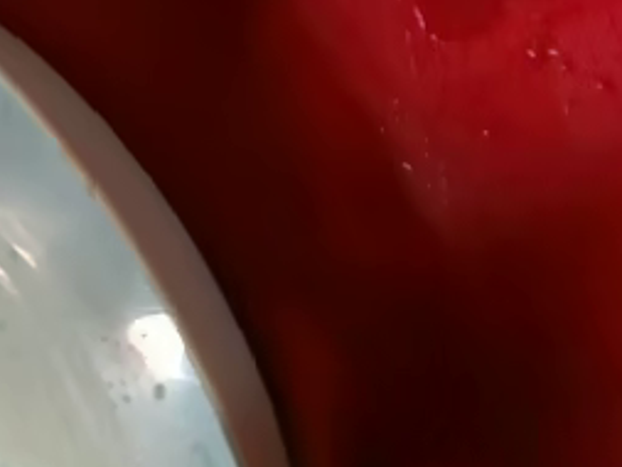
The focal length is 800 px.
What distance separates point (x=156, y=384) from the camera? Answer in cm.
about 10.1 centimeters
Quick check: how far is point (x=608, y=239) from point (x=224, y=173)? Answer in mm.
about 45 millimeters
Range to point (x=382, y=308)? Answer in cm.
about 9.5 centimeters
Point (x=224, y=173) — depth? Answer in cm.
about 9.9 centimeters
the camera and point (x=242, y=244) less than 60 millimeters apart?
no
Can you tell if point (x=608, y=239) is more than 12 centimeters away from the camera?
no
